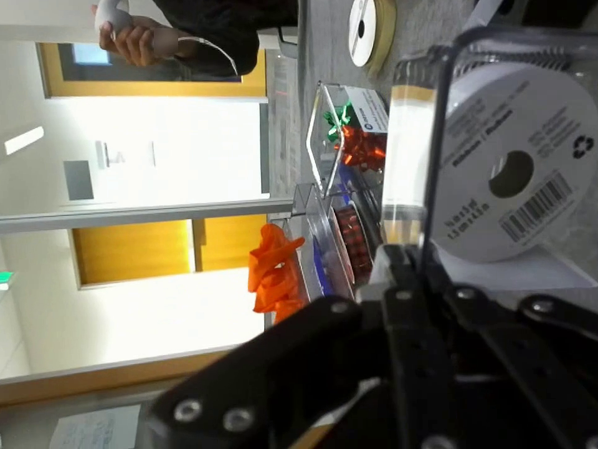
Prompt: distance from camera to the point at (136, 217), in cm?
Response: 298.1cm

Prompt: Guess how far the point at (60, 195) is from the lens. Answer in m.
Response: 3.250m

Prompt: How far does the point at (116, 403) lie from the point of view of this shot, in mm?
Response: 2640mm

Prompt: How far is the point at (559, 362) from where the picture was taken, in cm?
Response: 8.8cm

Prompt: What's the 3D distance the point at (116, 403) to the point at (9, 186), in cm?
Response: 162.3cm

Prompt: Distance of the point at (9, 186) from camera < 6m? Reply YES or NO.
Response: YES

